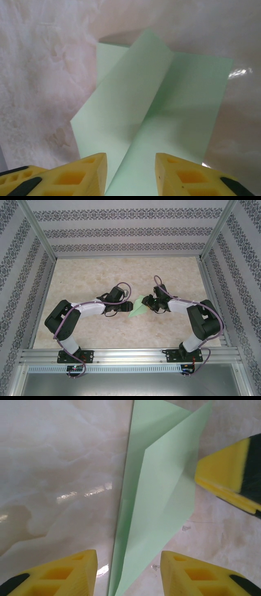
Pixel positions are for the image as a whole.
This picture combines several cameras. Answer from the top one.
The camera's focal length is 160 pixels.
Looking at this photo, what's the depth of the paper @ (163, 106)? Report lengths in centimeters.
About 10.2 centimeters from the camera.
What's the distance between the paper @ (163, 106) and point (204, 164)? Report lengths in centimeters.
About 4.1 centimeters, straight-line.
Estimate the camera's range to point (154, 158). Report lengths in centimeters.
About 11.6 centimeters from the camera.
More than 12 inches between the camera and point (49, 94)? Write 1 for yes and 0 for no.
0
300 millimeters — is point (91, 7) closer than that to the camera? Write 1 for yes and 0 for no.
1
